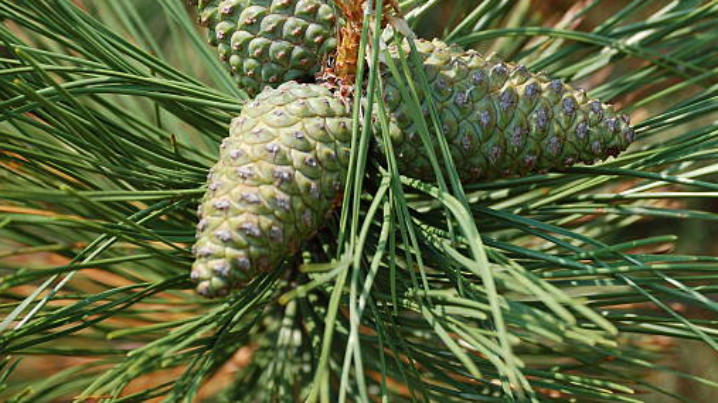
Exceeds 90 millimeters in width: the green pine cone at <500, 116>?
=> No
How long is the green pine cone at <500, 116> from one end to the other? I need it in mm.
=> 100
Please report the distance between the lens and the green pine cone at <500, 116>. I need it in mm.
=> 514
